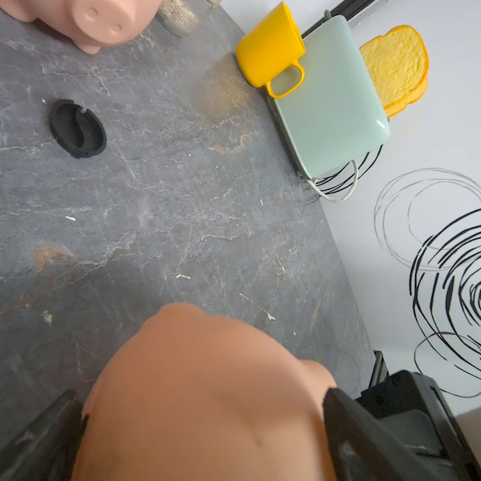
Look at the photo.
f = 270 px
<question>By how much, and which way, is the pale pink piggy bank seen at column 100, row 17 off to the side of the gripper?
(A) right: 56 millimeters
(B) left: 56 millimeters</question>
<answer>B</answer>
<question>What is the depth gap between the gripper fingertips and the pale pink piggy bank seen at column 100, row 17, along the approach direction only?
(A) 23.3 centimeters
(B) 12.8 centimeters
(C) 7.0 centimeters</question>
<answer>B</answer>
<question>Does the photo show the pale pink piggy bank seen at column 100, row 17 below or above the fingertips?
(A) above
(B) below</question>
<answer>A</answer>
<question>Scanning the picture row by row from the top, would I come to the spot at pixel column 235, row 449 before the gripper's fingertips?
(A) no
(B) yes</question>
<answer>A</answer>
